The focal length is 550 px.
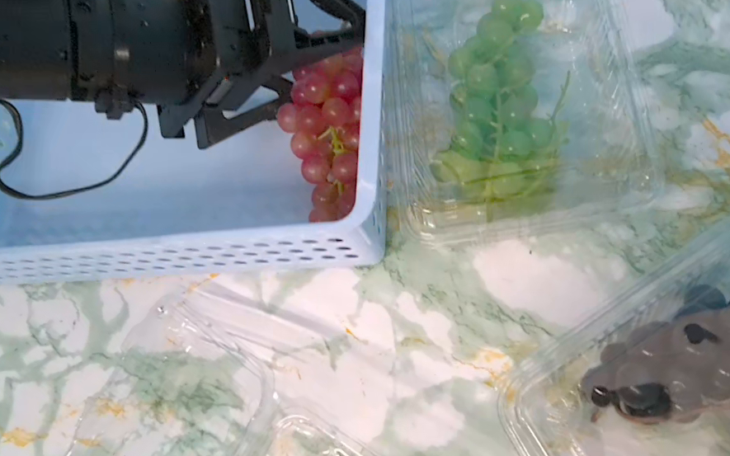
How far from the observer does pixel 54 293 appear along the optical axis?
402 millimetres

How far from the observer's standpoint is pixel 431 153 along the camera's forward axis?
0.368 metres

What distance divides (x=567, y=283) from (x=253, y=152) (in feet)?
0.749

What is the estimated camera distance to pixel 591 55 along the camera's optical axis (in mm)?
367

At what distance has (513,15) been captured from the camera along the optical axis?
1.189 ft

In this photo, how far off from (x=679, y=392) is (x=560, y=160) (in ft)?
0.495

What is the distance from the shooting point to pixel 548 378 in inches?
11.86

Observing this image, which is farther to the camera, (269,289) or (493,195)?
(269,289)

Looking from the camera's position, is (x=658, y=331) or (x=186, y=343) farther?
(x=186, y=343)

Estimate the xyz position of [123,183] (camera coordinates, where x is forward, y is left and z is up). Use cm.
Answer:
(42.1, 18.3, 3.1)

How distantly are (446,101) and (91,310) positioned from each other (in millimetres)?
283

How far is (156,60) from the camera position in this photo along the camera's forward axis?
0.915ft

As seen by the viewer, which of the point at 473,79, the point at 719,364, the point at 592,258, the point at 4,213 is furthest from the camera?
the point at 4,213

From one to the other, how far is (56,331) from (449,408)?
0.280 m

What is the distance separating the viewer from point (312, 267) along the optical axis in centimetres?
35.8

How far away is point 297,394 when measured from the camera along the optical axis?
33.2 cm

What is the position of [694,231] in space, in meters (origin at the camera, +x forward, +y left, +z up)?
(0.311, -0.186, -0.002)

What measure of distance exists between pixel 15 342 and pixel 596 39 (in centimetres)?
45.0

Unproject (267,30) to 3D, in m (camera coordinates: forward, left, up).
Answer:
(0.270, 0.047, 0.089)

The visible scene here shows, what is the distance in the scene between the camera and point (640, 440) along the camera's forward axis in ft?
0.919

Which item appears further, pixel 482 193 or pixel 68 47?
pixel 482 193

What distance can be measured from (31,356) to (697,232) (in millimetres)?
437

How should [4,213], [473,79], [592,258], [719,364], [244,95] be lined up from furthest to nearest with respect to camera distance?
[4,213]
[473,79]
[592,258]
[244,95]
[719,364]
